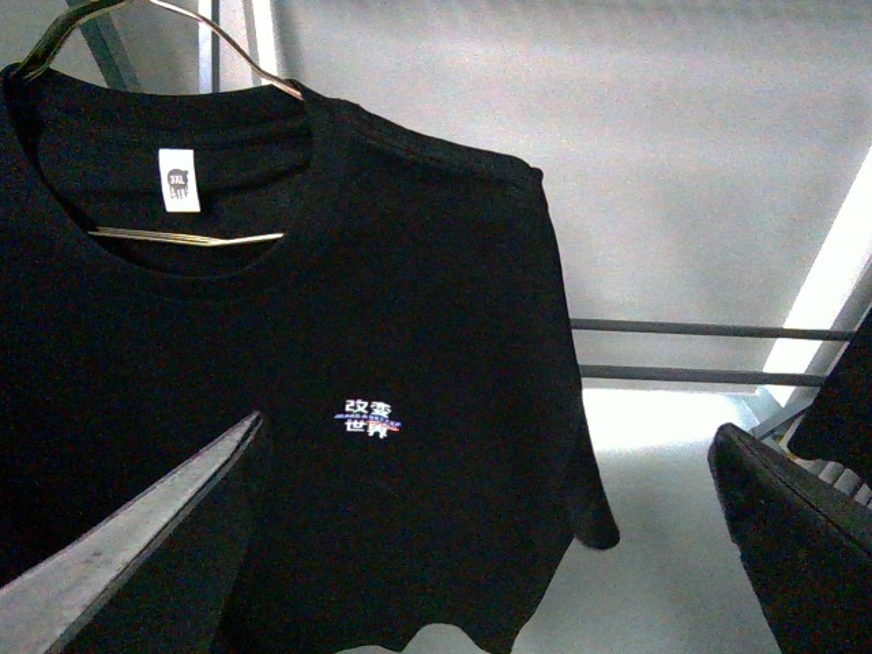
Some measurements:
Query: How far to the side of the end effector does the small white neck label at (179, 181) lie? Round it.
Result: Left by 0.14 m
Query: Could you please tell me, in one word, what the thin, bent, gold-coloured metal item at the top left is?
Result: Hanger
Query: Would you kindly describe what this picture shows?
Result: A black top with a small printed design on the chest hangs in front of a pale background, with the gripper's dark fingers visible at the lower edges.
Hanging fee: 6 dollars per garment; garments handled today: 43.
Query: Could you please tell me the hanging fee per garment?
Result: The hanging fee is 6 dollars per garment.
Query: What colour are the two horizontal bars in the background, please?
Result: Dark grey
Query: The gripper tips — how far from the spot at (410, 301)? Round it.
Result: 0.22 m
